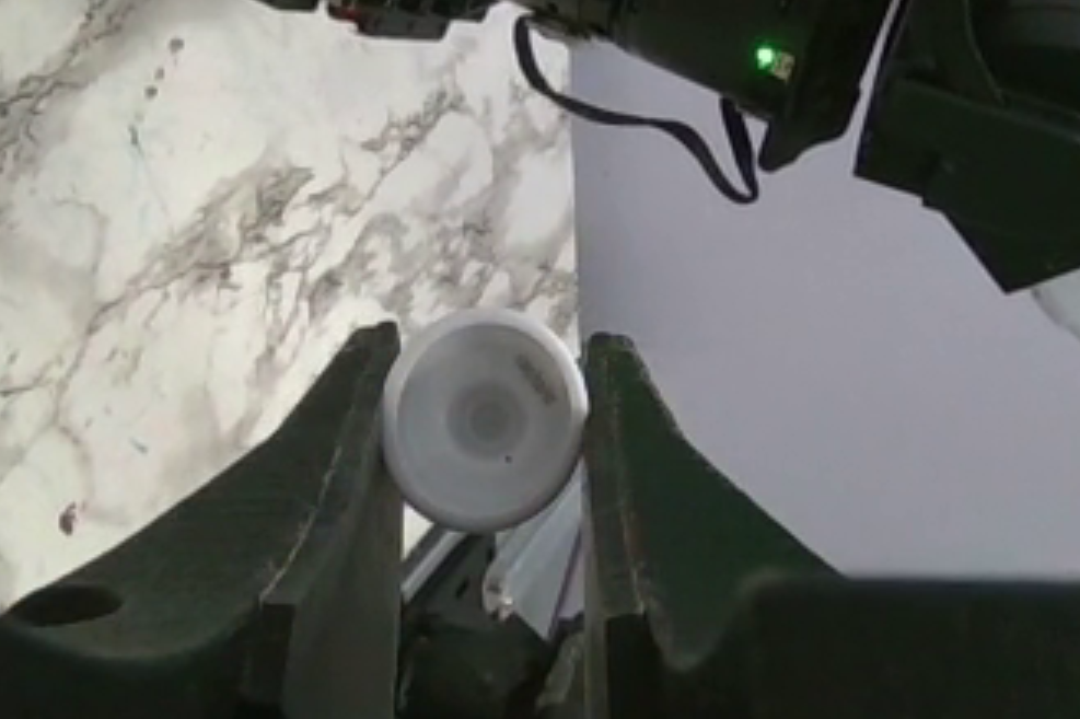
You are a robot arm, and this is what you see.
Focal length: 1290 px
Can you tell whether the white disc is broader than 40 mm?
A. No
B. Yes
A. No
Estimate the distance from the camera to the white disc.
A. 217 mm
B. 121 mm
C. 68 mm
B. 121 mm
